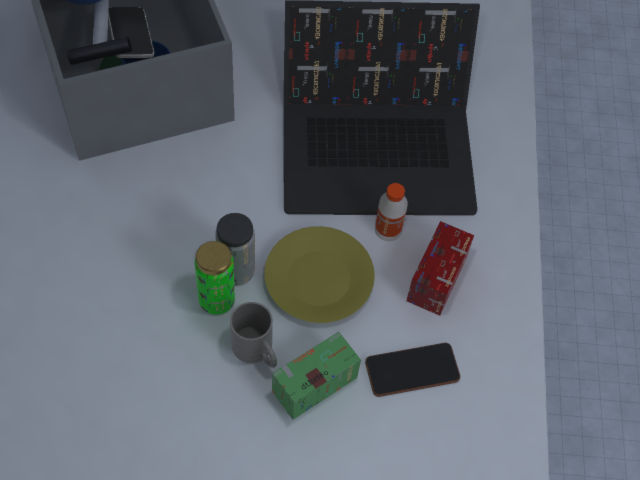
Q1. What's the distance from my viewpoint to the jar at pixel (238, 244) in meters?
A1. 1.69 m

Q2. What's the camera's distance to the spot at pixel (457, 162) in meters?
A2. 1.95 m

Q3. How far apart are the laptop at pixel (377, 106) and the spot at pixel (42, 197) in real space, point to point in meters?
A3. 0.65 m

Q4. Is the laptop at pixel (377, 106) nearer than 3 m to the camera or not? (yes/no)
A4. yes

Q5. Give the depth of the spot at pixel (464, 429) relative to the camera. Use meters.
A5. 1.70 m

